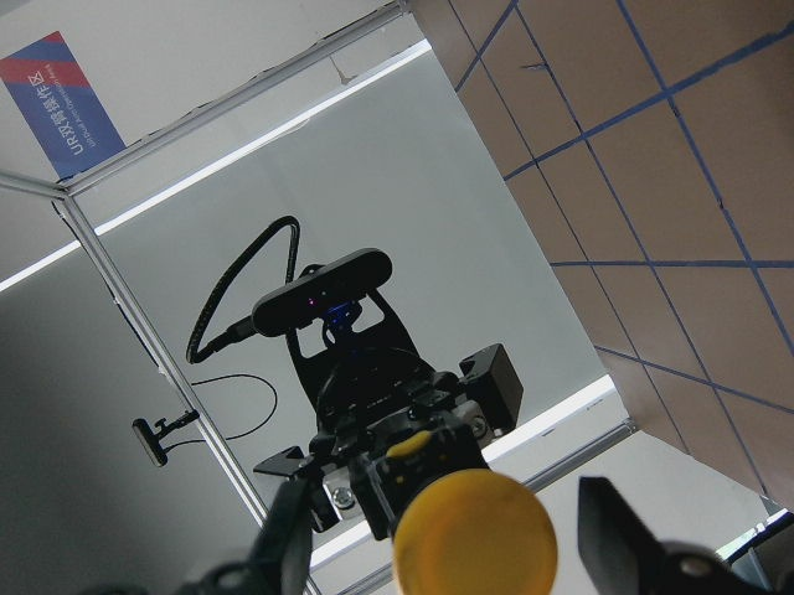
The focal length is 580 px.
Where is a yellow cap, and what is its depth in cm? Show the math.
Location: (475, 536)
Edges: (397, 531), (552, 531)
Size in the image = 552 - 397 = 155 px
Actual size ≈ 3.4 cm
Distance = focal length · actual size / size in the image = 580 · 3.4 / 155 = 12.7 cm
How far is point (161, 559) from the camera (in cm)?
228.8
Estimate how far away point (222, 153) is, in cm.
230.0
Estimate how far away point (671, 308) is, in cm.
95.9
